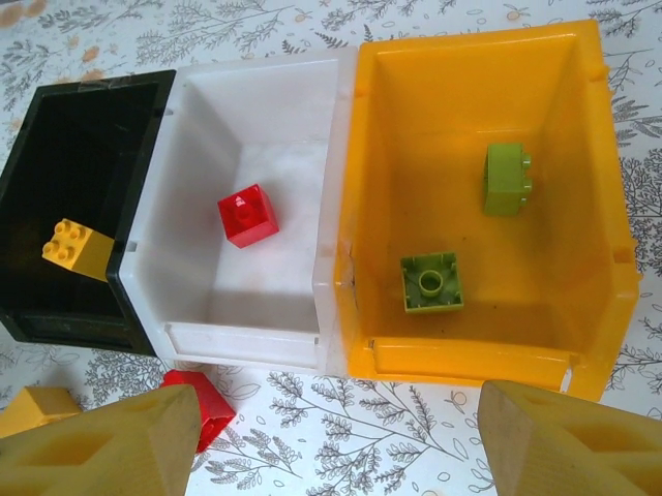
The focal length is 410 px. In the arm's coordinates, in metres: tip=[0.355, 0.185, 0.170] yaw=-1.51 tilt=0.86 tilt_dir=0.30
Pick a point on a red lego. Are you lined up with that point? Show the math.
Red lego: pixel (246, 211)
Where the gripper would land if lowered vertically: (409, 406)
Offset right in the image: about -0.096 m
Offset up in the image: about 0.127 m
Image right, in the arm's axes = (cos(yaw), sin(yaw)) = (cos(-1.51), sin(-1.51)) = (0.061, -0.998)
Image up, in the arm's axes = (-sin(yaw), cos(yaw)) = (0.998, 0.061)
Move = offset right * image right + offset up * image up = -0.096 * (0.061, -0.998) + 0.127 * (0.998, 0.061) = (0.121, 0.104) m
Target = tip + move = (0.355, 0.185) + (0.121, 0.104) = (0.476, 0.289) m
Length of the move = sqrt(0.121^2 + 0.104^2) = 0.160 m
Lined up (within 0.02 m)? 0.160 >= 0.02, so no
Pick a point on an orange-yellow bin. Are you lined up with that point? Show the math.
Orange-yellow bin: pixel (550, 278)
Where the gripper would land if lowered vertically: (409, 406)
Offset right in the image: about 0.087 m
Offset up in the image: about 0.067 m
Image right, in the arm's axes = (cos(yaw), sin(yaw)) = (cos(-1.51), sin(-1.51)) = (0.061, -0.998)
Image up, in the arm's axes = (-sin(yaw), cos(yaw)) = (0.998, 0.061)
Move = offset right * image right + offset up * image up = 0.087 * (0.061, -0.998) + 0.067 * (0.998, 0.061) = (0.072, -0.083) m
Target = tip + move = (0.355, 0.185) + (0.072, -0.083) = (0.427, 0.102) m
Length of the move = sqrt(0.072^2 + (-0.083)^2) = 0.110 m
Lined up (within 0.02 m)? 0.110 >= 0.02, so no
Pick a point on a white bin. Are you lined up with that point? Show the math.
White bin: pixel (265, 121)
Where the gripper would land if lowered vertically: (409, 406)
Offset right in the image: about -0.081 m
Offset up in the image: about 0.192 m
Image right, in the arm's axes = (cos(yaw), sin(yaw)) = (cos(-1.51), sin(-1.51)) = (0.061, -0.998)
Image up, in the arm's axes = (-sin(yaw), cos(yaw)) = (0.998, 0.061)
Move = offset right * image right + offset up * image up = -0.081 * (0.061, -0.998) + 0.192 * (0.998, 0.061) = (0.187, 0.093) m
Target = tip + move = (0.355, 0.185) + (0.187, 0.093) = (0.542, 0.278) m
Length of the move = sqrt(0.187^2 + 0.093^2) = 0.209 m
Lined up (within 0.02 m)? 0.209 >= 0.02, so no
